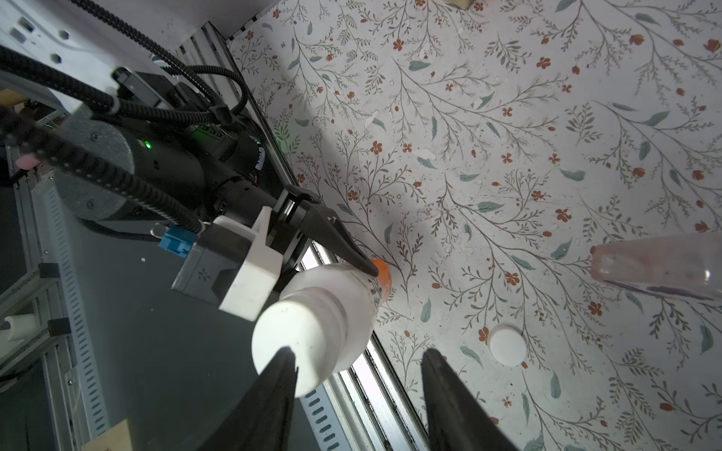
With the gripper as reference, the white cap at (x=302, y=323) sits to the left.
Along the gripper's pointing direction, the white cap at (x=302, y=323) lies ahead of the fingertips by 19 mm.
